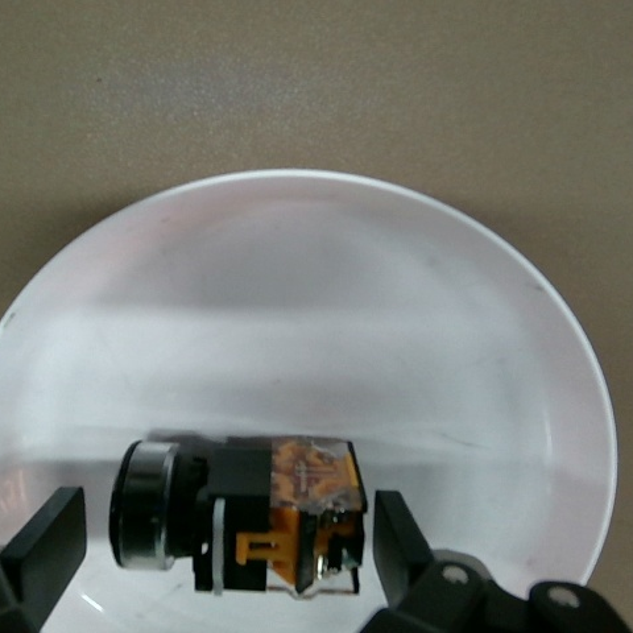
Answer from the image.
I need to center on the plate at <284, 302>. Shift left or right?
Right.
